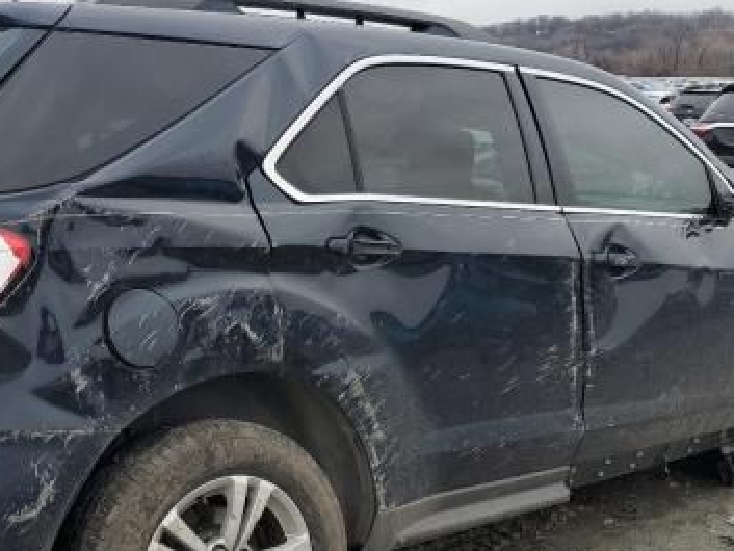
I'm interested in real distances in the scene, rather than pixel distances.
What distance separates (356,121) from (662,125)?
4.95 ft

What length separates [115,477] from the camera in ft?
7.64

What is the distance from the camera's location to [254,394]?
8.82 feet

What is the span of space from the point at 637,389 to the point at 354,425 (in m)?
1.19

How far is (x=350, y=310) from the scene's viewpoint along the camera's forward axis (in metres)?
2.68

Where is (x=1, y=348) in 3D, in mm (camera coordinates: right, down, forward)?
(-752, 149, 2157)

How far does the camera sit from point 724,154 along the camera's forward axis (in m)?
12.2

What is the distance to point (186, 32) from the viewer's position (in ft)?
8.90

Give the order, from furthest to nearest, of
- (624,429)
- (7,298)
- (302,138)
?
(624,429), (302,138), (7,298)

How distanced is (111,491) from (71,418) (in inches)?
8.1

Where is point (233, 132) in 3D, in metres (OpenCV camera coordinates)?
(-0.33, -0.35, 2.63)

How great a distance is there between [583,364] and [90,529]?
1.65 meters

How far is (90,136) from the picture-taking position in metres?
2.44

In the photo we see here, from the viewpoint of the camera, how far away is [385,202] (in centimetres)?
286

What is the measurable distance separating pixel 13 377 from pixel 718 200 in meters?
2.74

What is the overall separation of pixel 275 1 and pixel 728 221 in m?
1.88

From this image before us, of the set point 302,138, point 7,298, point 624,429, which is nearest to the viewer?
point 7,298

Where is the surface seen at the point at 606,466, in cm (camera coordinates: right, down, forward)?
(79, 63, 353)

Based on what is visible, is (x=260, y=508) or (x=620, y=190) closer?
(x=260, y=508)

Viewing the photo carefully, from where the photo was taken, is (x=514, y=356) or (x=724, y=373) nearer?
(x=514, y=356)

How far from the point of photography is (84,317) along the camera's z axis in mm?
2244

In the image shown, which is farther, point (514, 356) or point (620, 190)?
point (620, 190)

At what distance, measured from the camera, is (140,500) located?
2327 millimetres
